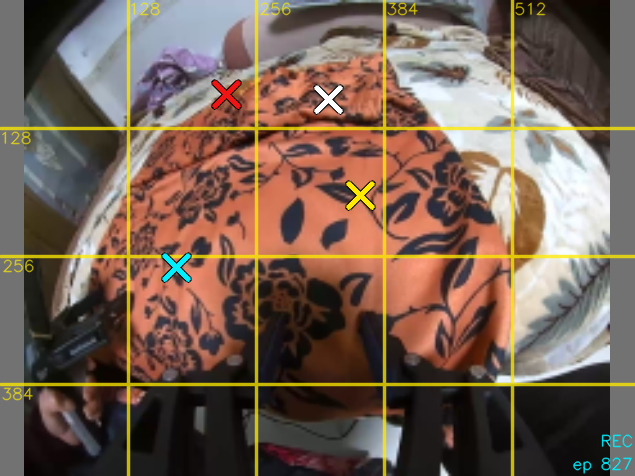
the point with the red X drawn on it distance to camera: 13.8 inches
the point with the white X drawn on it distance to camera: 8.8 inches
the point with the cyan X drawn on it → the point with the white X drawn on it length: 9.7 inches
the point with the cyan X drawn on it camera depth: 6.5 inches
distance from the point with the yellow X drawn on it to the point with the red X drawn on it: 16.8 inches
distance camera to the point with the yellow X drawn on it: 5.8 inches
